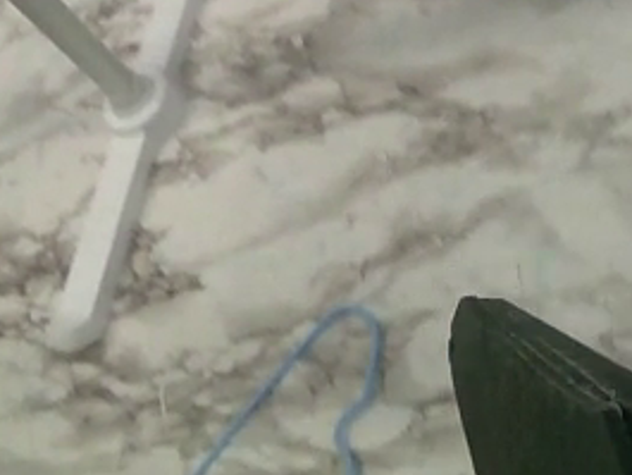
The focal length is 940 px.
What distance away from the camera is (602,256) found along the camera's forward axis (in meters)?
0.50

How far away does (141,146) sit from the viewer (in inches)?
25.52

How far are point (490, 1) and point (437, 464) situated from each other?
0.29 m

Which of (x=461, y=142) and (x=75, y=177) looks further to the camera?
(x=75, y=177)

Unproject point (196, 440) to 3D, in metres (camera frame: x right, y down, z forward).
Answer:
(-0.071, 0.119, 0.554)

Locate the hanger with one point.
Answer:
(261, 447)

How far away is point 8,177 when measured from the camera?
2.371 feet

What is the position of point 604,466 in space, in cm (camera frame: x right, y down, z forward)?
(2.9, 2.3, 9.8)

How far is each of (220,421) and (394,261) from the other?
0.452ft

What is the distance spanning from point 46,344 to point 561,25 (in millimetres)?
391

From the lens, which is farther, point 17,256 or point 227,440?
point 17,256

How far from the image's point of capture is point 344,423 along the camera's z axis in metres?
0.52

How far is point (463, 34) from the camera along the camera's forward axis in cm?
59.7

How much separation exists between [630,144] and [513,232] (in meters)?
0.08

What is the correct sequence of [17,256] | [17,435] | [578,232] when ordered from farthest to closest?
[17,256] → [17,435] → [578,232]

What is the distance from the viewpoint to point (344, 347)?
540mm

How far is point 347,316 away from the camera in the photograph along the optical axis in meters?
0.55

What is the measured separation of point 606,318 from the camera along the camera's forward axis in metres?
0.49
